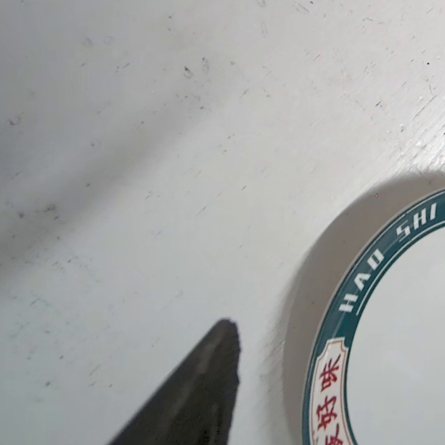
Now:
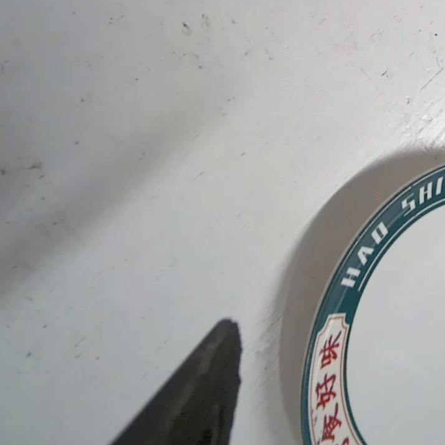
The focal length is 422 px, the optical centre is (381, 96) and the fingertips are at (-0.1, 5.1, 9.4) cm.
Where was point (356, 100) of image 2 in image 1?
[351, 131]
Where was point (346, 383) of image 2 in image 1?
[347, 404]
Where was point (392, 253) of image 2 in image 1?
[389, 278]
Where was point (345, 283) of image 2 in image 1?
[343, 308]
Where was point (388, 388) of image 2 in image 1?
[388, 406]
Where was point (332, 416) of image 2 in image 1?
[333, 436]
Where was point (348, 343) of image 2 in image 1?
[348, 366]
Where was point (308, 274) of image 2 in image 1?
[307, 300]
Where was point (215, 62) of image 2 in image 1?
[215, 102]
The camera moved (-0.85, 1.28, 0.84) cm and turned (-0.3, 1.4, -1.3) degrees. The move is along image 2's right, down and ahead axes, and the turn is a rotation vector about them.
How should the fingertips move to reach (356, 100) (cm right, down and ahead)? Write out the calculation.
In image 1: (351, 131)
Lens distortion: small, but non-square pixels can throw off triangulation
Depth ≈ 20.1 cm
Right of the camera = (x − centre x) × depth ÷ focal length = (356 − 381) × 20.1 ÷ 422 = -1.2 cm
Down from the camera = (y − centre y) × depth ÷ focal length = (100 − 96) × 20.1 ÷ 422 = 0.2 cm
Offset = (right, down, depth) − fingertips = (-1.2, 0.2, 20.1) − (-0.1, 5.1, 9.4) = (-1.1, -4.9, 10.7) cm
Is that point where the fingertips would close? no
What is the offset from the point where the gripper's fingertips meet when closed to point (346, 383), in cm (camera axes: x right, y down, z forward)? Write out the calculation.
In image 1: (347, 404)
Lens distortion: small, but non-square pixels can throw off triangulation
Depth ≈ 19.0 cm
Right of the camera ≈ -1.5 cm
Down from the camera ≈ 12.1 cm
Offset = (right, down, depth) − fingertips = (-1.5, 12.1, 19.0) − (-0.1, 5.1, 9.4) = (-1.4, 7.0, 9.6) cm
Is that point where the fingertips would close? no
